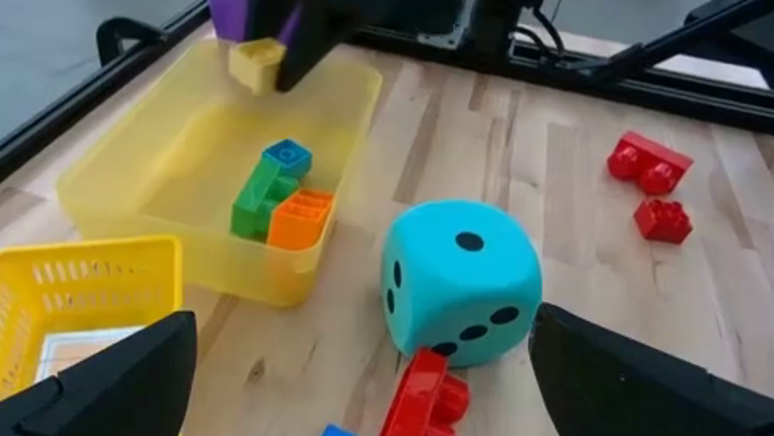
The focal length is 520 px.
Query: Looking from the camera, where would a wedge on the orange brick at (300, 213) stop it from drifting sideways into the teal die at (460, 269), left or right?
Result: right
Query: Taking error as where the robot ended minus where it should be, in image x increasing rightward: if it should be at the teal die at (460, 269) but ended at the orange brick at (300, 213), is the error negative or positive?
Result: negative
